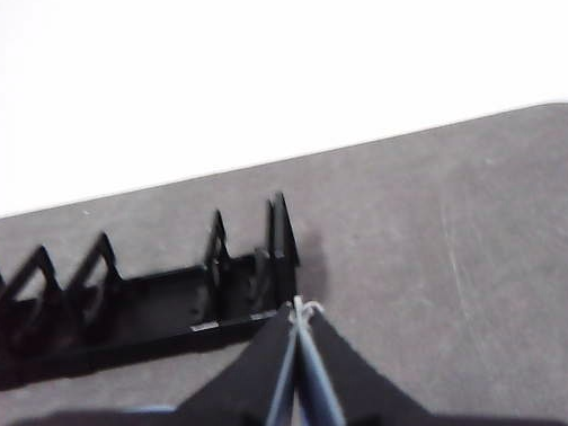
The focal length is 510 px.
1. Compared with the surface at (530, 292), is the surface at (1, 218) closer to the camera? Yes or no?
No.
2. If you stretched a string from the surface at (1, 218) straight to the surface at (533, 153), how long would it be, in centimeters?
78.9
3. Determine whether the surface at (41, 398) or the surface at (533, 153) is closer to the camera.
surface at (41, 398)
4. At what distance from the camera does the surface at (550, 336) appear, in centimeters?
35.3
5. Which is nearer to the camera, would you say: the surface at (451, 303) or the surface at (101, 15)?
surface at (451, 303)
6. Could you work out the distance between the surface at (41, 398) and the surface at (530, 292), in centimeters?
40.2
